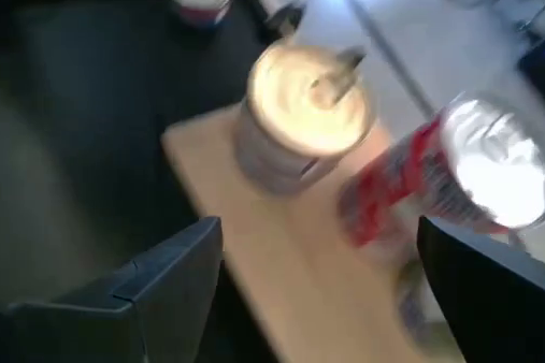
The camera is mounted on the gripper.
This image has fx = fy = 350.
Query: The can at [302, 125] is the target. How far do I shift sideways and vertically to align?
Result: Left: 0.3 cm, then up: 0.7 cm.
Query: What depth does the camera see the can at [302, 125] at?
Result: 21.3 cm.
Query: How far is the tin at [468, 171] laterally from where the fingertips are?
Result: Right: 8.7 cm.
